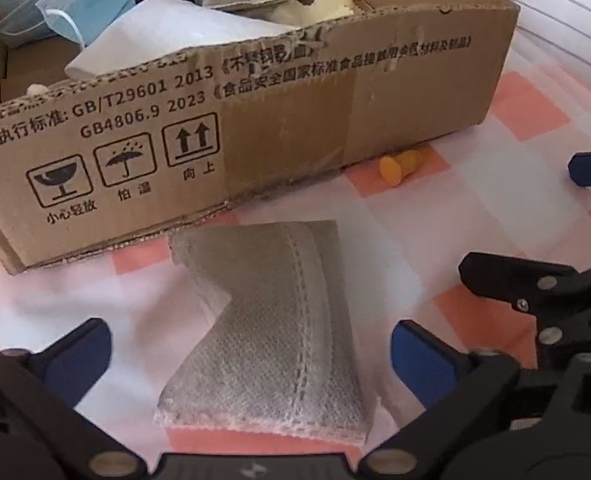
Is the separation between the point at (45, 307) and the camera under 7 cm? no
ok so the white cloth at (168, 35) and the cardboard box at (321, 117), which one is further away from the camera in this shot the white cloth
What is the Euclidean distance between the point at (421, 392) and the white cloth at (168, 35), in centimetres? about 20 cm
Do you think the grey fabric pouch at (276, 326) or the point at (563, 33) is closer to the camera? the grey fabric pouch at (276, 326)
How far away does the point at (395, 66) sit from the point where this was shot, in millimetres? about 177 mm
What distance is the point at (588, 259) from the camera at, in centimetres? about 20 cm
